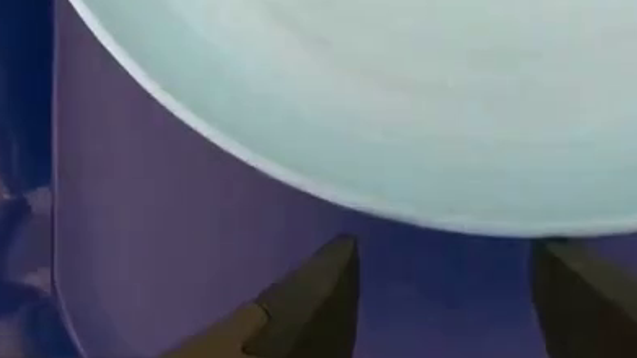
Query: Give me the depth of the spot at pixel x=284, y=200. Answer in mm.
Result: approximately 151 mm
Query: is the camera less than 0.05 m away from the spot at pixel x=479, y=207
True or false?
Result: false
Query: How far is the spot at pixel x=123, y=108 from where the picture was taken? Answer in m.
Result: approximately 0.164 m
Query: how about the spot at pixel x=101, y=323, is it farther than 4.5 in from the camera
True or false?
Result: true
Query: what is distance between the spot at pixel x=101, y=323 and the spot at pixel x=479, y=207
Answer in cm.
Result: approximately 12.2 cm
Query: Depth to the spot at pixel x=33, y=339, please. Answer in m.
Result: approximately 0.163 m
